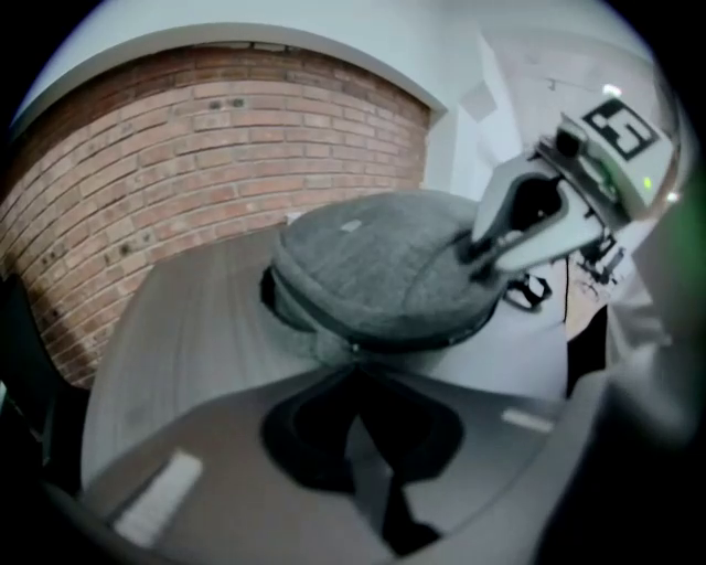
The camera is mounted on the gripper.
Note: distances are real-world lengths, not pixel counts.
From point [257, 176] to point [248, 298] it is 47.6 cm.
When point [257, 269] and point [228, 199] are compared by camera distance, the farther is point [228, 199].
The range from the camera to point [330, 160] is 57.7 cm.
The straight-line distance between point [290, 169] and point [228, 199] is 23.8 cm.
As for point [248, 298] and point [233, 189], the farther away is point [233, 189].
From the viewpoint of this photo, point [290, 169] is 50.8 cm away.
